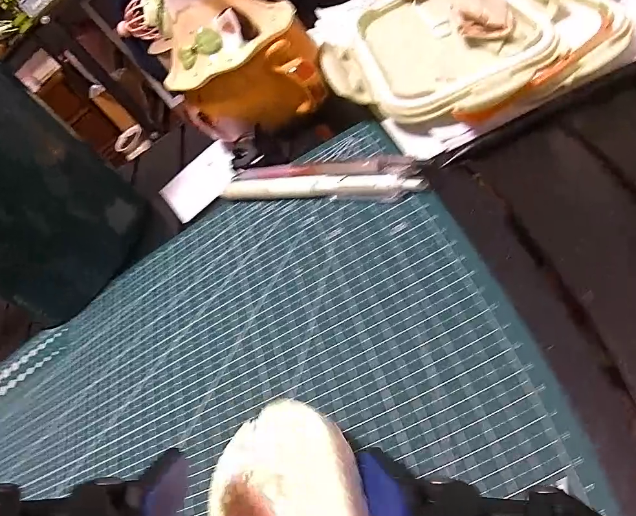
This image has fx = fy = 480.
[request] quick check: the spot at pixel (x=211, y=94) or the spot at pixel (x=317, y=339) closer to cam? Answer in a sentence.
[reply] Of the two, the spot at pixel (x=211, y=94) and the spot at pixel (x=317, y=339), the one nearest the camera is the spot at pixel (x=317, y=339).
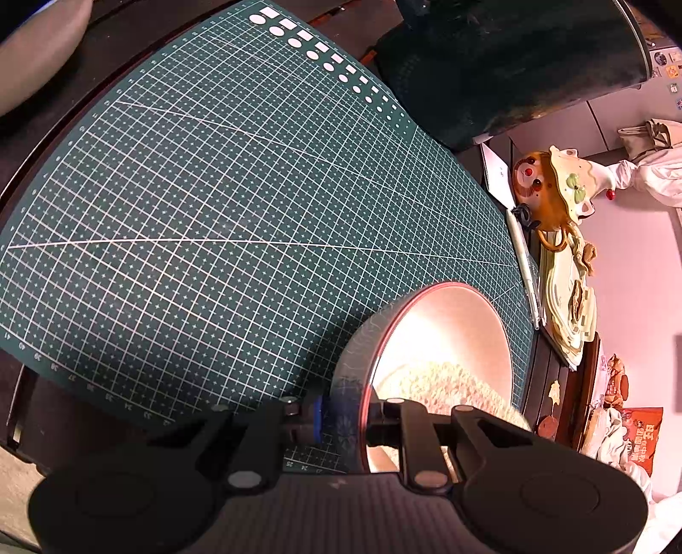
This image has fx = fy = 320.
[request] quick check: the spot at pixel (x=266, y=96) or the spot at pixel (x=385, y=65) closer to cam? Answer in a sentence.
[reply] Of the two, the spot at pixel (x=266, y=96) and the spot at pixel (x=385, y=65), the one nearest the camera is the spot at pixel (x=266, y=96).
